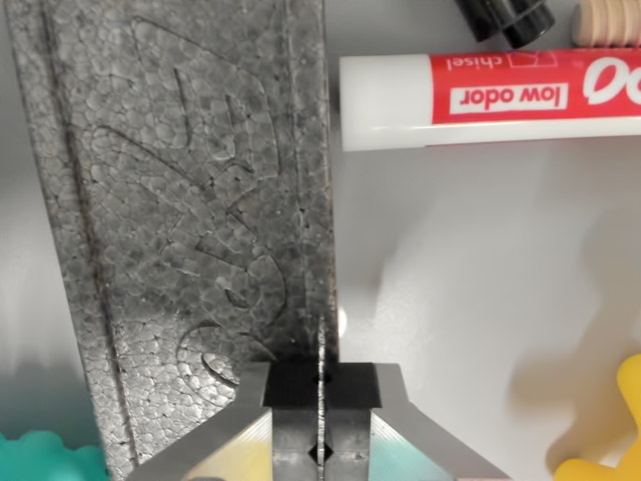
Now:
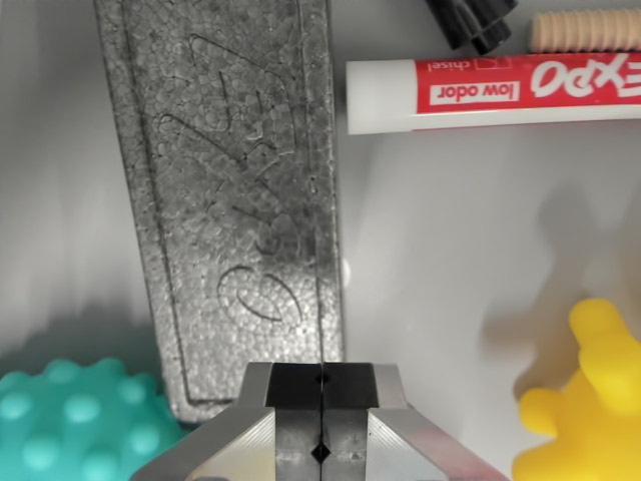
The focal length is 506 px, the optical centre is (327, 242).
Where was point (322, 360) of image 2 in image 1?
hidden
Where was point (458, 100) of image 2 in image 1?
[487, 108]
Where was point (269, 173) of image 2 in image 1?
[245, 204]
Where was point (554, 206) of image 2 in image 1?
[599, 238]
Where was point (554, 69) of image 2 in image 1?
[613, 68]
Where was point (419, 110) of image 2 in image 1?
[435, 121]
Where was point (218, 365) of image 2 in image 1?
hidden
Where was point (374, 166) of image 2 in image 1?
[378, 190]
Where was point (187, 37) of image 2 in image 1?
[129, 21]
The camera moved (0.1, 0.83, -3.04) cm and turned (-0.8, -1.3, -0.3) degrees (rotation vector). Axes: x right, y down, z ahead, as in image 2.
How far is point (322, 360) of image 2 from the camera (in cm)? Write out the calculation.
In image 1: hidden, so can't triangulate
Depth ≈ 14.3 cm
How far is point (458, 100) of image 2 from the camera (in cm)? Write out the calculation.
In image 1: (487, 108)
Lens distortion: small
With the camera's turn undone = (487, 108) rotated by (0.8, 1.3, 0.3) degrees = (501, 100)
Shift in x = 501 − 458 = 43 px
Pixels from centre = 501 − 327 = 174 px
Depth = (focal length × move right − pixels from centre × move ahead) ÷ shift = (506 × 0.1 − 174 × (-3.04)) ÷ 43 = (50.6 − (-528.96)) ÷ 43 = 579.56 ÷ 43 = 13.5 cm
